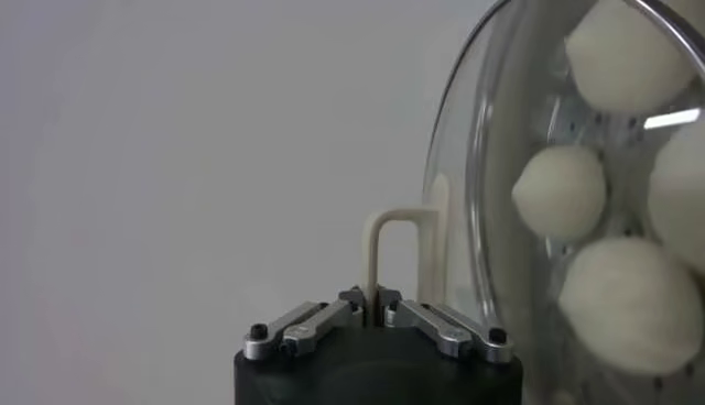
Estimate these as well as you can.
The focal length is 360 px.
Operator: Estimate the distance between the camera and the spot at pixel (278, 25).
Robot: 49.4 cm
Operator: what is distance of the spot at pixel (91, 145) to the camera
Robot: 51.4 cm
Operator: Looking at this photo, what's the depth of the spot at pixel (71, 113)?
Robot: 51.0 cm
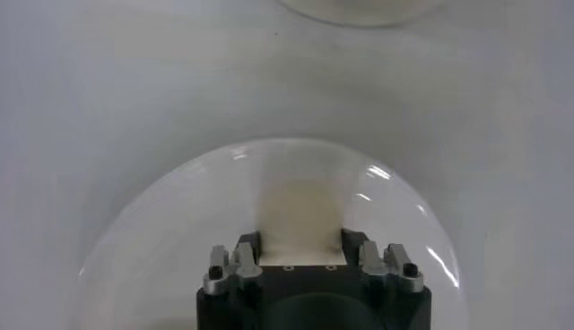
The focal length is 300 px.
Operator: Estimate the distance between the camera and the spot at pixel (456, 44).
Robot: 28.1 cm
Operator: what is distance of the spot at pixel (188, 39) to the camera
Robot: 23.4 cm
Operator: Looking at this photo, what's the depth of the spot at pixel (152, 161)?
Robot: 23.0 cm
